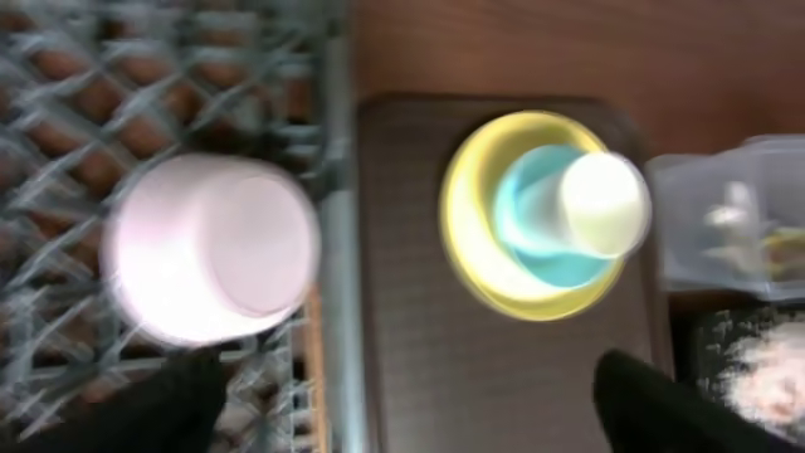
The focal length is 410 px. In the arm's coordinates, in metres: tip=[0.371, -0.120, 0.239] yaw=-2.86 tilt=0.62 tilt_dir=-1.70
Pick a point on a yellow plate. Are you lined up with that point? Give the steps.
Yellow plate: pixel (512, 134)
Going straight down, the gripper lands at: (325, 305)
Gap right in the image ≈ 0.167 m
Gap up in the image ≈ 0.149 m
Image right, in the arm's axes = (cos(yaw), sin(yaw)) = (cos(-2.86), sin(-2.86)) = (-0.961, -0.278)
Image up, in the arm's axes = (-sin(yaw), cos(yaw)) = (0.278, -0.961)
Move = gap right × image right + gap up × image up = 0.167 × (-0.961, -0.278) + 0.149 × (0.278, -0.961) = (-0.119, -0.190) m
Target = tip + move = (0.371, -0.120) + (-0.119, -0.190) = (0.252, -0.310) m
Length of the move = √((-0.119)² + (-0.190)²) = 0.224 m
Lined up (within 0.02 m)? 0.224 ≥ 0.02, so no
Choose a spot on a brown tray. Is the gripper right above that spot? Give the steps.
Brown tray: pixel (479, 376)
Going straight down, the gripper lands at: (325, 305)
Gap right in the image ≈ 0.139 m
Gap up in the image ≈ -0.068 m
Image right, in the arm's axes = (cos(yaw), sin(yaw)) = (cos(-2.86), sin(-2.86)) = (-0.961, -0.278)
Image up, in the arm's axes = (-sin(yaw), cos(yaw)) = (0.278, -0.961)
Move = gap right × image right + gap up × image up = 0.139 × (-0.961, -0.278) + (-0.068) × (0.278, -0.961) = (-0.152, 0.027) m
Target = tip + move = (0.371, -0.120) + (-0.152, 0.027) = (0.219, -0.093) m
Length of the move = √((-0.152)² + 0.027²) = 0.154 m
Lined up (within 0.02 m)? 0.154 ≥ 0.02, so no
